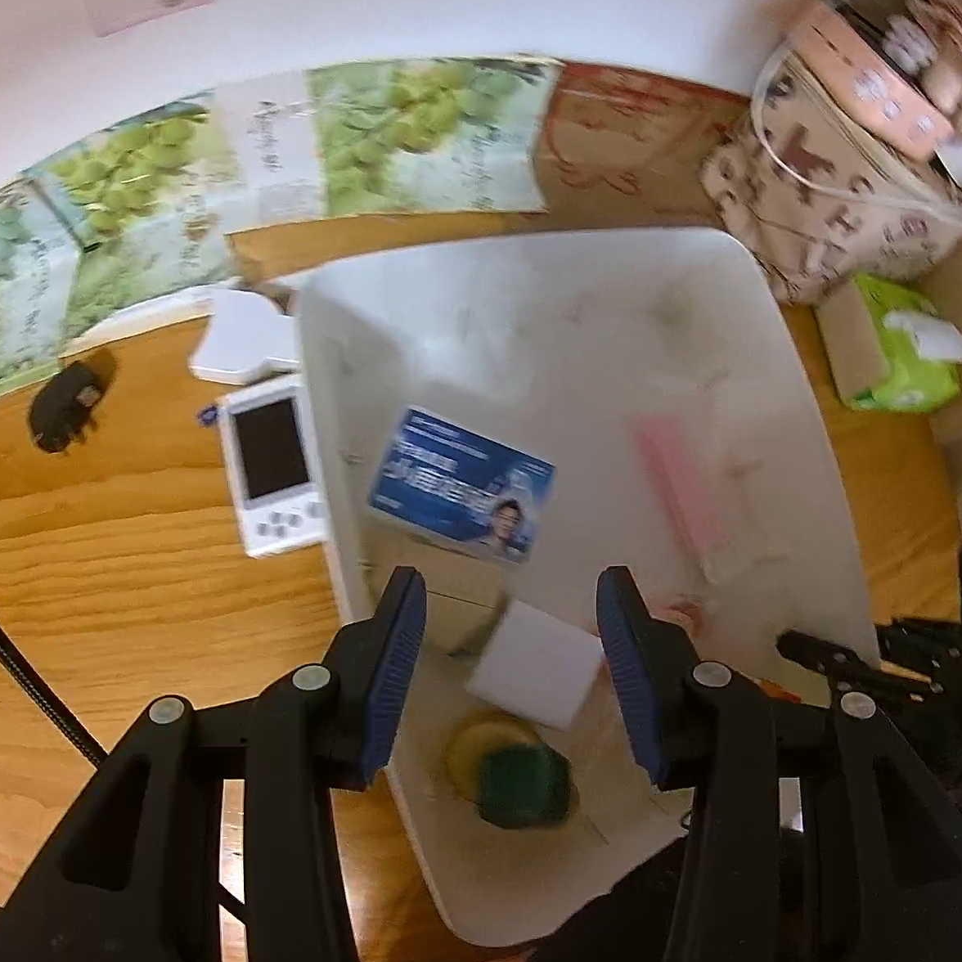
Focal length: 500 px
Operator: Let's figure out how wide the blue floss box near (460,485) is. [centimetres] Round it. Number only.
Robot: 8
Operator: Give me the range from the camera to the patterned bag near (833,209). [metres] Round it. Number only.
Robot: 0.26
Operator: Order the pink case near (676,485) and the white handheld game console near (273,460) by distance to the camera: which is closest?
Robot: white handheld game console
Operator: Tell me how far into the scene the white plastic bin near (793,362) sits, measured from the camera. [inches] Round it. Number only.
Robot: 9
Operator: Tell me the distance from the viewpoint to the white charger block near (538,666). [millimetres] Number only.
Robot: 231
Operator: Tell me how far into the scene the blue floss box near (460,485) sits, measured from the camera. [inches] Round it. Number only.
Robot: 10
